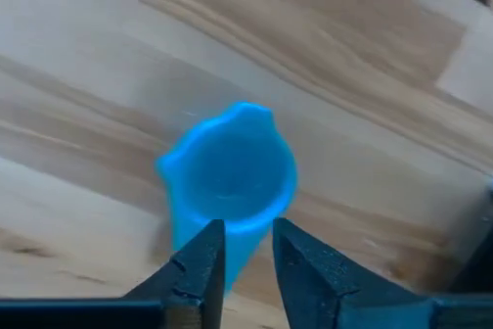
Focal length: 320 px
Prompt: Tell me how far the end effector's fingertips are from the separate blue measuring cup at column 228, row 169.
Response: ~0.06 m

